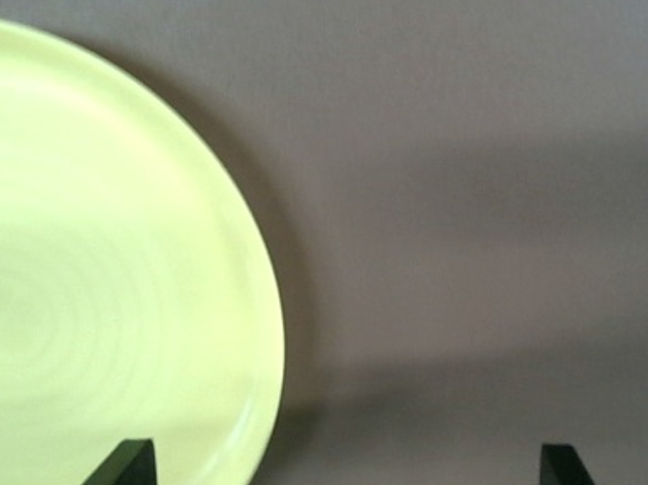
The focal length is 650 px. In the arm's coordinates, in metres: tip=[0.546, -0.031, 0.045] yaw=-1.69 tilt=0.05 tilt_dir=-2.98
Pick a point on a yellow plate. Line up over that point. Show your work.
Yellow plate: pixel (66, 292)
Going straight down, the gripper lands at: (361, 379)
Error right in the image ≈ -0.091 m
Error up in the image ≈ 0.033 m
Image right, in the arm's axes = (cos(yaw), sin(yaw)) = (cos(-1.69), sin(-1.69)) = (-0.119, -0.993)
Image up, in the arm's axes = (-sin(yaw), cos(yaw)) = (0.993, -0.119)
Move = error right × image right + error up × image up = -0.091 × (-0.119, -0.993) + 0.033 × (0.993, -0.119) = (0.044, 0.086) m
Goal = tip + move = (0.546, -0.031) + (0.044, 0.086) = (0.590, 0.055) m
Length of the move = √(0.044² + 0.086²) = 0.097 m
Lined up before moving (within 0.02 m)? 0.097 ≥ 0.02, so no
